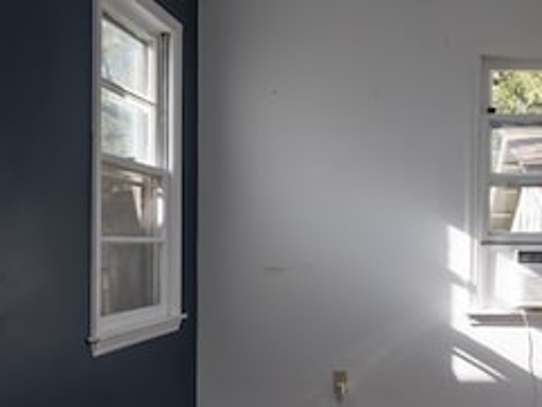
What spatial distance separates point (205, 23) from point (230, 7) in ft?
0.54

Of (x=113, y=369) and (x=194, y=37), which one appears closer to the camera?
(x=113, y=369)

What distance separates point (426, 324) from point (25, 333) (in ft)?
6.44

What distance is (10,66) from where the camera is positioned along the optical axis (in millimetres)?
2306

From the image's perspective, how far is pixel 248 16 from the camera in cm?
379

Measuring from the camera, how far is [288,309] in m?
3.63

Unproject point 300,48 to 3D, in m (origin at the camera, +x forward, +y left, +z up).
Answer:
(3.71, -0.19, 0.86)

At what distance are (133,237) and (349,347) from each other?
1252mm

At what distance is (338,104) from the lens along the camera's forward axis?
11.9ft

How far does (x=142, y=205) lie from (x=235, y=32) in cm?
114

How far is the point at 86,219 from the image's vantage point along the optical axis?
8.82ft

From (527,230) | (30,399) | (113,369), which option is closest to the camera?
(30,399)

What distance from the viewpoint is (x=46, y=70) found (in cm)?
249

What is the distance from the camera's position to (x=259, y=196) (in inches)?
146

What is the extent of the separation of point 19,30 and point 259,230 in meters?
1.68

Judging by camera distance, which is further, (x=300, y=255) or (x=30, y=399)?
(x=300, y=255)

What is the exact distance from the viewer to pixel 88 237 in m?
2.70

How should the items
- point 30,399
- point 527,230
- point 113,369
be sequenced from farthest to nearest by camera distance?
point 527,230 > point 113,369 > point 30,399

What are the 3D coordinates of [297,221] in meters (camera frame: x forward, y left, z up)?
(3.66, -0.18, -0.10)

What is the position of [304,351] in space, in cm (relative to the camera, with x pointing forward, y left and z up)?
(359, -21, -83)

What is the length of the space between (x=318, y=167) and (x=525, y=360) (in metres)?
1.58

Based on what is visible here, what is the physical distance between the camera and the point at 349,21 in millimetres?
3644
